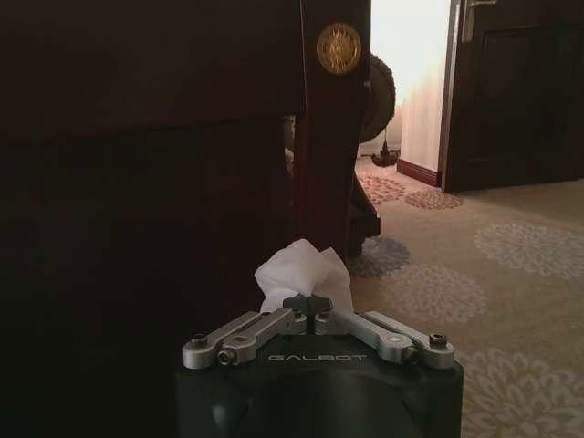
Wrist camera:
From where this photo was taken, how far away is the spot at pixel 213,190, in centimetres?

77.7 centimetres

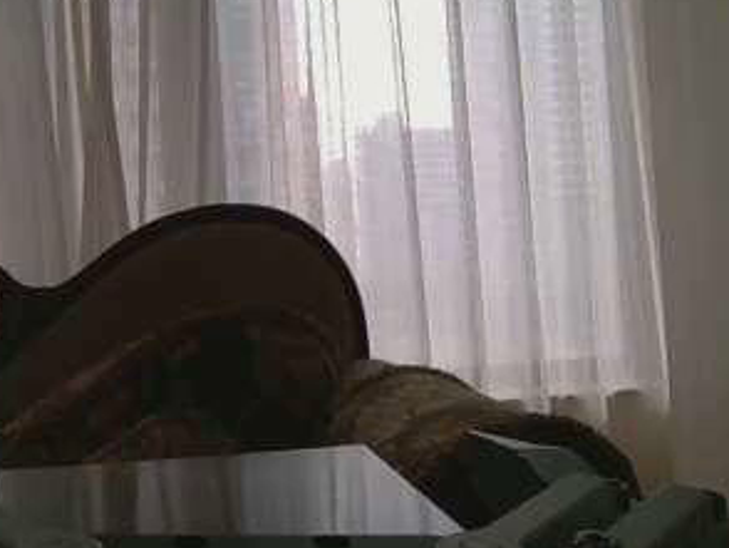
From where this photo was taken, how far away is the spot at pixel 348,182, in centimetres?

276.6 centimetres

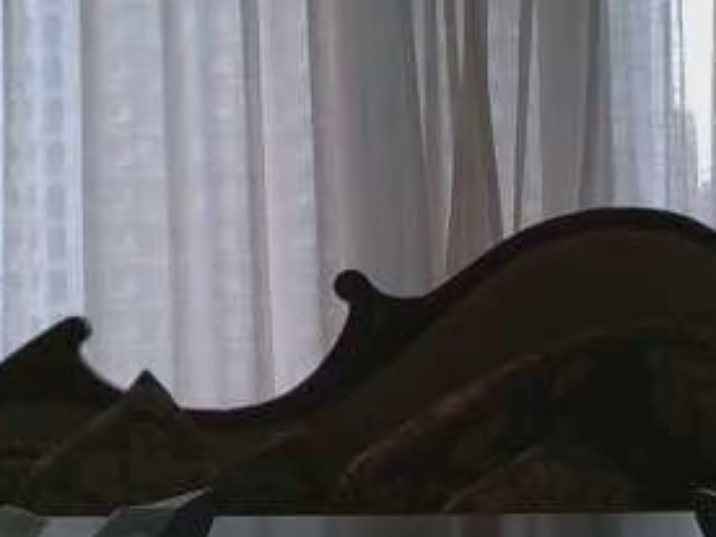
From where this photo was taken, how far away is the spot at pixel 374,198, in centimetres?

249.3 centimetres

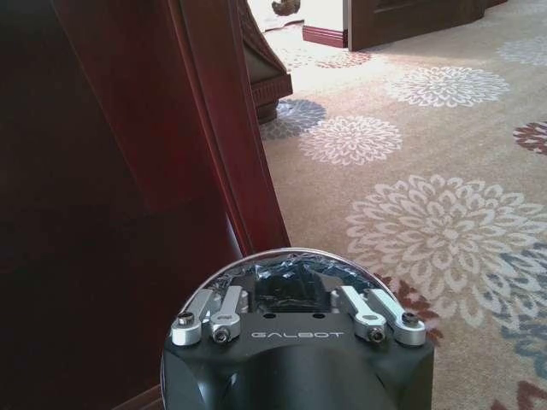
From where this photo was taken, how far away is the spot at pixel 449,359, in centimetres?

50.5 centimetres

